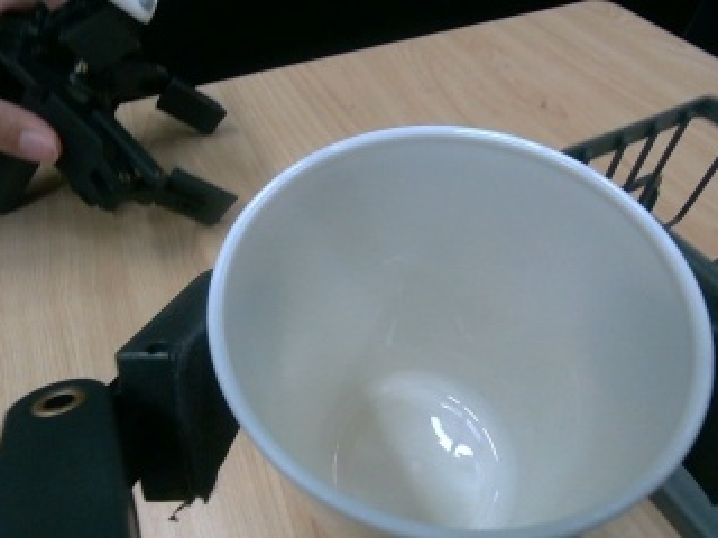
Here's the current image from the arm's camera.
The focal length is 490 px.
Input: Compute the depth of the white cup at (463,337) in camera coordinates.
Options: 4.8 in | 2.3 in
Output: 4.8 in
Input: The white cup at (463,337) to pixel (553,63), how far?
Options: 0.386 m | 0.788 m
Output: 0.386 m
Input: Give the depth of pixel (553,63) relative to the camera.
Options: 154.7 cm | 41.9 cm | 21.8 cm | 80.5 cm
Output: 41.9 cm
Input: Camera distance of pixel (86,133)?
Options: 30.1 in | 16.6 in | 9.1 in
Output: 9.1 in
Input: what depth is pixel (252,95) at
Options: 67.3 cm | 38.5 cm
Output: 38.5 cm
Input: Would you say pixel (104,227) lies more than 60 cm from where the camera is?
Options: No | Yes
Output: No
